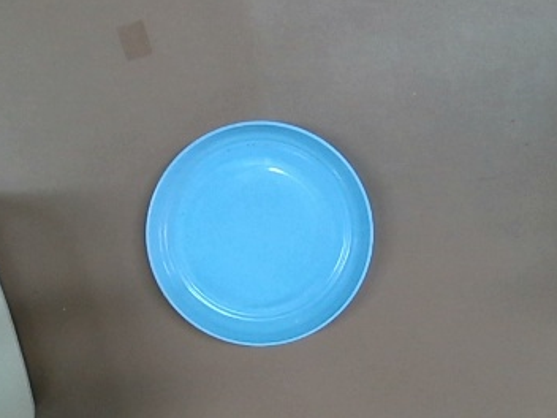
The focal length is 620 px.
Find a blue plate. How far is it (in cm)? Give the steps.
Location: (258, 231)
Opposite edges: (146, 232), (372, 232)
Size in the image = 372 - 146 = 226 px
Actual size: about 19.8 cm
Depth = focal length * actual size / size in the image = 620 * 19.8 / 226 = 54.3 cm
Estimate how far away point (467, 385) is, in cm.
58.2
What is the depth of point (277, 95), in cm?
53.8
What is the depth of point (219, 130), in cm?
52.3
